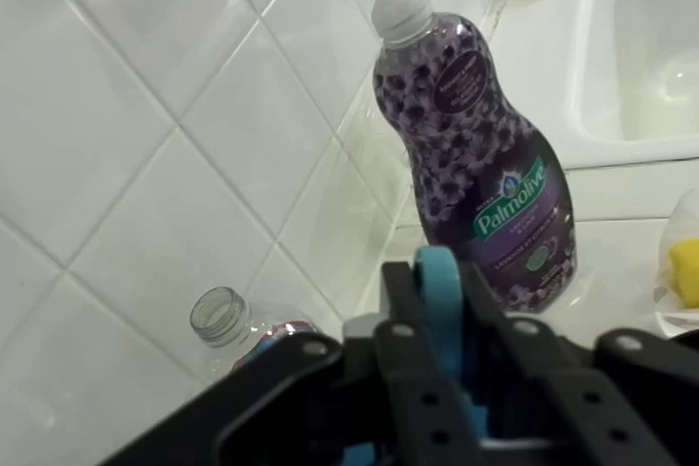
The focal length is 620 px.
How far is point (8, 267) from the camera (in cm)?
29.9
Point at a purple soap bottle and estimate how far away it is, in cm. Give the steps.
Position in the image: (478, 163)
Endpoints: (409, 166), (530, 122)
Size in the image = √((530 - 409)² + (166 - 122)²) = 129 px
Real size ≈ 7.6 cm
Depth = focal length · real size / size in the image = 620 · 7.6 / 129 = 36.5 cm
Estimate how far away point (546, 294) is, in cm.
42.5
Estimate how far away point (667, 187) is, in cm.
45.2
